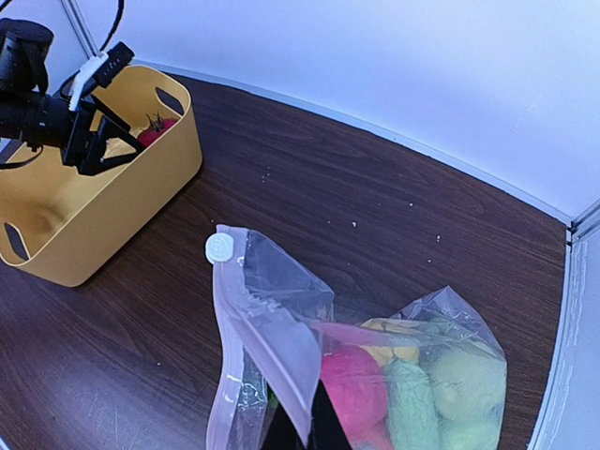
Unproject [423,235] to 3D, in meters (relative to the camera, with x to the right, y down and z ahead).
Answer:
(0.153, 0.016, 0.391)

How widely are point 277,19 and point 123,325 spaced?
0.473m

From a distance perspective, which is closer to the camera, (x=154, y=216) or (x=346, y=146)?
(x=154, y=216)

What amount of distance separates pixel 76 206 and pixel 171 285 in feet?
0.739

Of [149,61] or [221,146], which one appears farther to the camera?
[149,61]

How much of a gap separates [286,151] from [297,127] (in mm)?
54

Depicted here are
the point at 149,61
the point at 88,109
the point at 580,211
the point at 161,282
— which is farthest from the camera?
the point at 149,61

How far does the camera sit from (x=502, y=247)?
382mm

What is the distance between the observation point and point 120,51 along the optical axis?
275 millimetres

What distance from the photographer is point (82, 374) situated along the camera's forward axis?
0.300 metres

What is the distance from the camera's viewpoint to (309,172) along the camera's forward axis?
0.437 metres

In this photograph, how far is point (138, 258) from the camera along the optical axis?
14.81 inches

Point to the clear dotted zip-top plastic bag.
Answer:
(272, 300)

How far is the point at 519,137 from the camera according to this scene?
0.372 metres

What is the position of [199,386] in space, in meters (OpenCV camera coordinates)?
(-0.116, 0.179, 0.304)

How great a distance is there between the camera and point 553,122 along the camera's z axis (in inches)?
12.70

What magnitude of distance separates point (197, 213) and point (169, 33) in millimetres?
397

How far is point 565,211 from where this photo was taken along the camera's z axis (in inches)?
16.27
